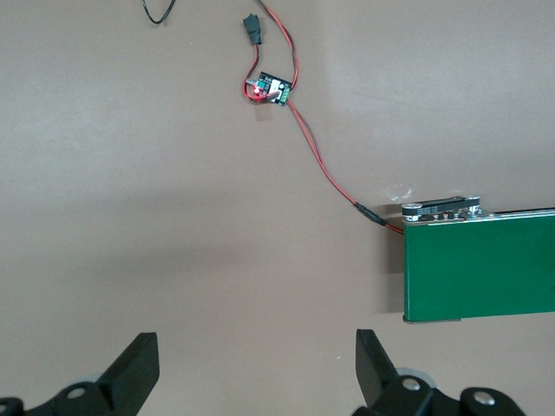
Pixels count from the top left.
Which is nearest the camera out of the small circuit board @ column 270, row 87 and the surface at column 494, row 328?
The small circuit board @ column 270, row 87
For this image, determine the depth of the surface at column 509, row 245.
0.471 m
How far away does the surface at column 358, row 157 sit from the point where this was shot?
0.518 m
Estimate the true distance between the surface at column 494, row 328 and the small circuit board @ column 270, row 87.
0.554 m
The surface at column 516, row 180 is how far from the camera?
0.523 m
What's the range from the camera to the surface at column 339, row 68?
0.492 m
depth from camera for the surface at column 135, row 55
0.490 m
